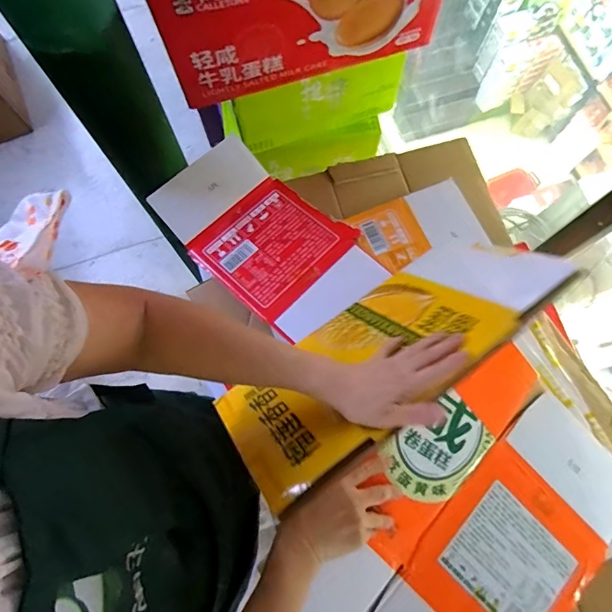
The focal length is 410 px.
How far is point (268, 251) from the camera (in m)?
0.65
